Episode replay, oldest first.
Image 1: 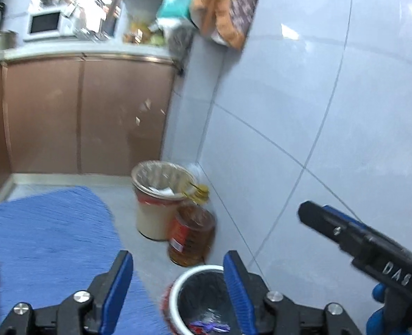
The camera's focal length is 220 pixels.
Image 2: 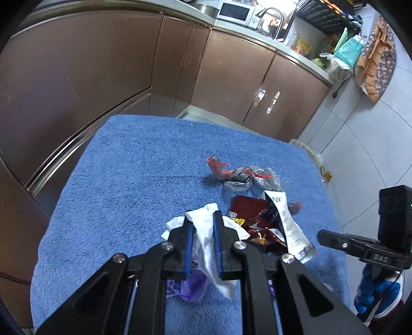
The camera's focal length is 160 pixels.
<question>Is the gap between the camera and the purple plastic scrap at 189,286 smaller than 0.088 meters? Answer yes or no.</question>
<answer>No</answer>
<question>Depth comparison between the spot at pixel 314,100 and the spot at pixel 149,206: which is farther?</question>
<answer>spot at pixel 314,100</answer>
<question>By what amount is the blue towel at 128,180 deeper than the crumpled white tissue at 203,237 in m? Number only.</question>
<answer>0.122</answer>
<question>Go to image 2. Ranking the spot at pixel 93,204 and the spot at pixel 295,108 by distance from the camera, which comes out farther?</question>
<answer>spot at pixel 295,108</answer>
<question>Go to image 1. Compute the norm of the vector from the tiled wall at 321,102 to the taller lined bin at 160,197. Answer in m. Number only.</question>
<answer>0.611</answer>
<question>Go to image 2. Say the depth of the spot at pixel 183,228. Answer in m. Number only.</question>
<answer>0.098</answer>
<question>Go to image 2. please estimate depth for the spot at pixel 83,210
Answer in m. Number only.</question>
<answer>0.171</answer>
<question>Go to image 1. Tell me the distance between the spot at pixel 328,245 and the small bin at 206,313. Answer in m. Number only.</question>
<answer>0.450</answer>
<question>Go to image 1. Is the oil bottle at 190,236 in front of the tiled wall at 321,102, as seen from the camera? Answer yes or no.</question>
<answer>No</answer>
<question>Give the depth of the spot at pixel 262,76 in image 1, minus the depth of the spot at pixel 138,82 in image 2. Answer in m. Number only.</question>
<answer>0.151</answer>
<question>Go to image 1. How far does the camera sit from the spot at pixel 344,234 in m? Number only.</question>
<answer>0.120</answer>
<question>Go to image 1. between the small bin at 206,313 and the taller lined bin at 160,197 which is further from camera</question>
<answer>taller lined bin</answer>
